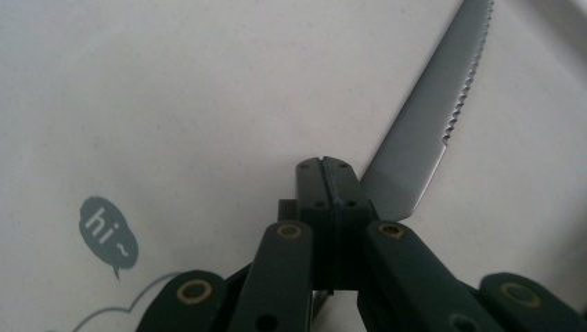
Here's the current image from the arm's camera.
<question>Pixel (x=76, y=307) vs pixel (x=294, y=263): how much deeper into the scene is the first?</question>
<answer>0.059 m</answer>
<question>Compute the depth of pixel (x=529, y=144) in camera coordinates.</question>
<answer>0.109 m</answer>
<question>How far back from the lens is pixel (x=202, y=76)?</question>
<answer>0.123 m</answer>
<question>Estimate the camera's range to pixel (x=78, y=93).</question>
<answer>0.127 m</answer>
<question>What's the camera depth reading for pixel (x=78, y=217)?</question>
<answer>0.123 m</answer>
